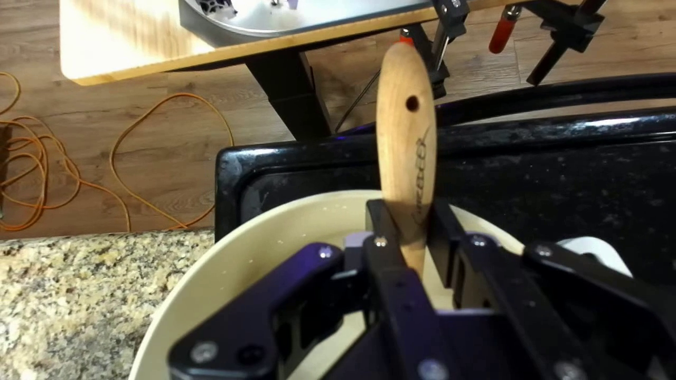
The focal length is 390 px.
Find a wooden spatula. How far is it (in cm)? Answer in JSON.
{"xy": [404, 106], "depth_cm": 15.1}
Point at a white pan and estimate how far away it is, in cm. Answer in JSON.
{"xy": [320, 218], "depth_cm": 22.0}
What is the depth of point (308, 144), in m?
0.334
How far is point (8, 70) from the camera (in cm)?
150.3
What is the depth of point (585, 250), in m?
0.192
